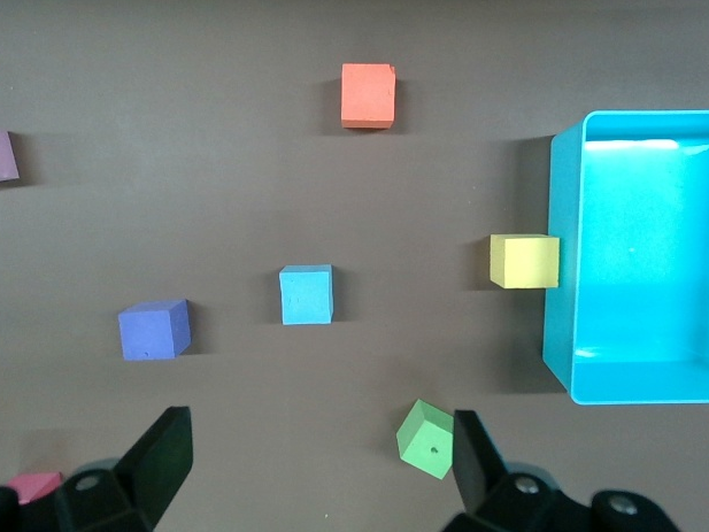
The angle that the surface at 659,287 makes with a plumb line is 89 degrees.
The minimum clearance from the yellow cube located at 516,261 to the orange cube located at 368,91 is 18.1 centimeters.
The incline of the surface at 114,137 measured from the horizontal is 0 degrees.
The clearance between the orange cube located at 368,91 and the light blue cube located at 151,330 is 29.7 centimeters.
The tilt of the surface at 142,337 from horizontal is 1 degree.
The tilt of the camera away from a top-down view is 9 degrees.
